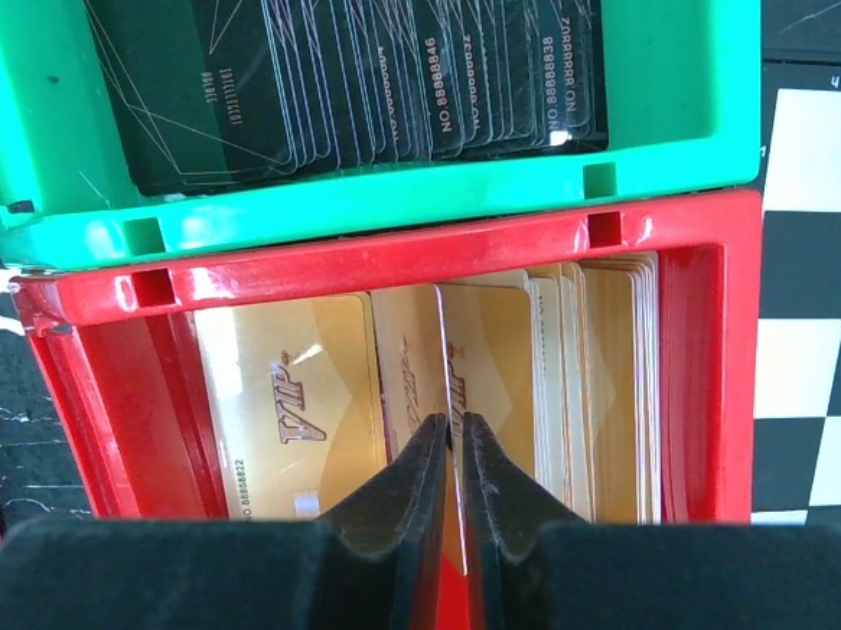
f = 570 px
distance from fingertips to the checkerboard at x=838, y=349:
14.1 centimeters
